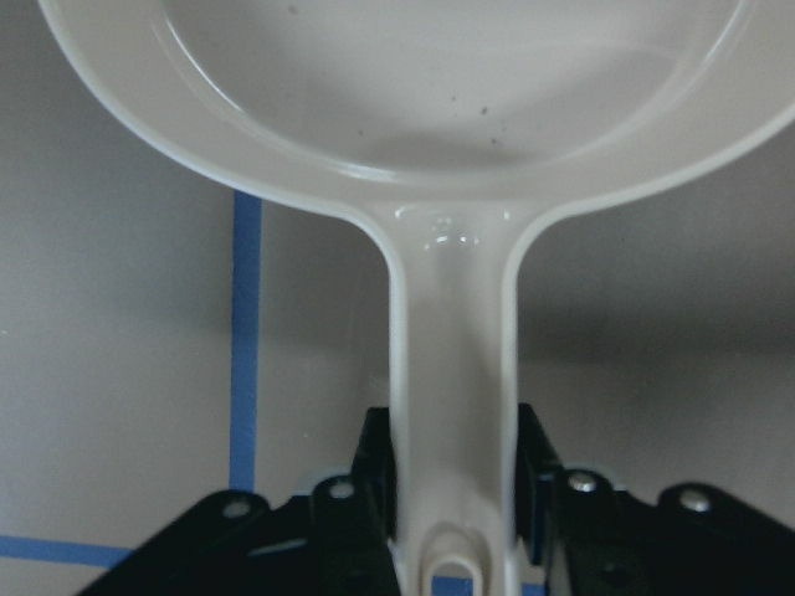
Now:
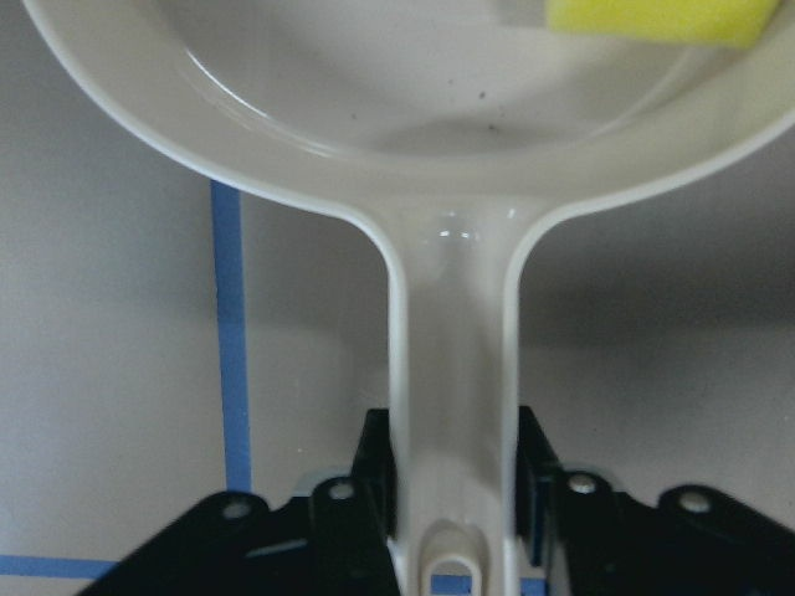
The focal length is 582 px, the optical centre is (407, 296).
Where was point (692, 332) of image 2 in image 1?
[696, 353]
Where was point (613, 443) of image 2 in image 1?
[615, 461]
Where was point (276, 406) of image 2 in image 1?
[287, 405]
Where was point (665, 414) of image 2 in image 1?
[667, 434]
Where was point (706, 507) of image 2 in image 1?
on the gripper
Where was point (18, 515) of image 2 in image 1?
[27, 501]
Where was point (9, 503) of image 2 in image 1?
[19, 488]
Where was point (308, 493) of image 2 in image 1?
on the gripper
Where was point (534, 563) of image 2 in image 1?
on the gripper
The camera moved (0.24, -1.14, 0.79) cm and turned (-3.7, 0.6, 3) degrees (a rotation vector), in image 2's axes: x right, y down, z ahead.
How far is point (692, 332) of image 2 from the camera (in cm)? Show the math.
Match in image 1: (696, 353)
Lens distortion: small
Without the rotation = (696, 353) rotated by (3.7, -0.6, -3) degrees = (689, 300)
Shift in y = 300 - 332 = -32 px
Pixels from centre = 300 - 296 = 4 px
Depth = (focal length * move down - pixels from centre * move ahead) / shift = (582 * (-1.14) - 4 * 0.79) / (-32) = (-663.48 - 3.16) / (-32) = -666.64 / (-32) = 20.8 cm
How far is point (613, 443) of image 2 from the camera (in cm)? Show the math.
Match in image 1: (615, 461)
Lens distortion: small
Without the rotation = (615, 461) rotated by (3.7, -0.6, -3) degrees = (612, 410)
Shift in y = 410 - 443 = -33 px
Pixels from centre = 410 - 296 = 114 px
Depth = (focal length * move down - pixels from centre * move ahead) / shift = (582 * (-1.14) - 114 * 0.79) / (-33) = (-663.48 - 90.06) / (-33) = -753.54 / (-33) = 22.8 cm
